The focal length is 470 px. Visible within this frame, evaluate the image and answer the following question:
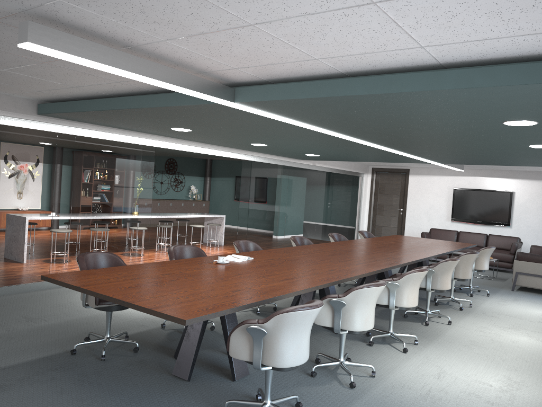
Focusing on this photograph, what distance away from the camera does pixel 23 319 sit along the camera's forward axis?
4.41 m

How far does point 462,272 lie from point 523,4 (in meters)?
4.77

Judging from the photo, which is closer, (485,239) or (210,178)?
(485,239)

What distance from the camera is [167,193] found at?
14805 millimetres

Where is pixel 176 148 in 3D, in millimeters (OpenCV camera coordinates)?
(-1437, -841, 7140)

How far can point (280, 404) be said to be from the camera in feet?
10.0

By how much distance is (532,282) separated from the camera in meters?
7.59

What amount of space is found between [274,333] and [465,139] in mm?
3248

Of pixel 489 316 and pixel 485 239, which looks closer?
pixel 489 316

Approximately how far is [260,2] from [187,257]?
315 cm

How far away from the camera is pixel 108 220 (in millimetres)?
6275

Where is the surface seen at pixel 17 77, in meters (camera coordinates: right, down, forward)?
(-2.19, -1.08, 4.05)

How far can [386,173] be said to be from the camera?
41.2 feet

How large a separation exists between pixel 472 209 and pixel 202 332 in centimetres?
941

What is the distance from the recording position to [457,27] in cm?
216

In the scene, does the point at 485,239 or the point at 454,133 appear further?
the point at 485,239

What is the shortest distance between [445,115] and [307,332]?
6.44 feet

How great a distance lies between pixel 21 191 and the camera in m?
5.31

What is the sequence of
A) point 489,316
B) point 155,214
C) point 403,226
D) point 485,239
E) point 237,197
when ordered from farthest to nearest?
point 237,197
point 403,226
point 485,239
point 155,214
point 489,316

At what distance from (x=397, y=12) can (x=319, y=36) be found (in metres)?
0.48

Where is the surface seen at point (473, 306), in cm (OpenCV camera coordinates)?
(273, 139, 633)

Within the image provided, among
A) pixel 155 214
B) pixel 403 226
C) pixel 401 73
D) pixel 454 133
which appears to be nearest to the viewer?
pixel 401 73

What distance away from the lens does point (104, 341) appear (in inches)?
148
